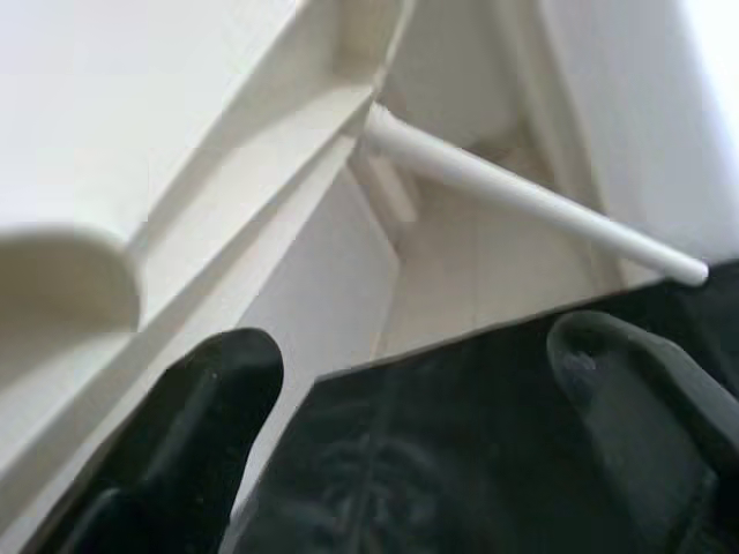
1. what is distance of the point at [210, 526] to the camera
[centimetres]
7.2 centimetres
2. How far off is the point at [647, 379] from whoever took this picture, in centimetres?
7.3 centimetres
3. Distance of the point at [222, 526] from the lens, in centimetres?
7.7 centimetres
